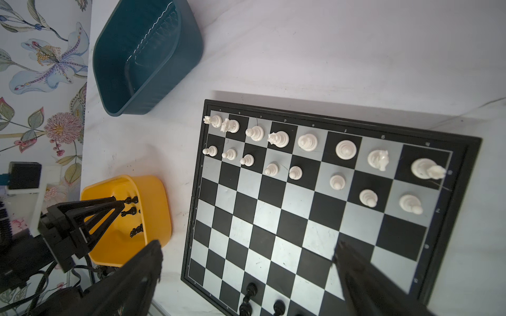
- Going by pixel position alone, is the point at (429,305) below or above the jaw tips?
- below
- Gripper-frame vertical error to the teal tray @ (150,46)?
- up by 4.0 inches
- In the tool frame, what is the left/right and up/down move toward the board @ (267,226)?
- right by 1.3 inches; down by 4.6 inches
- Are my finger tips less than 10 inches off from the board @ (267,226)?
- yes
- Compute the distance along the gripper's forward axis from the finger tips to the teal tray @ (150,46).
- 14.9 inches
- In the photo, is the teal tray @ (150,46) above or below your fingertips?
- above
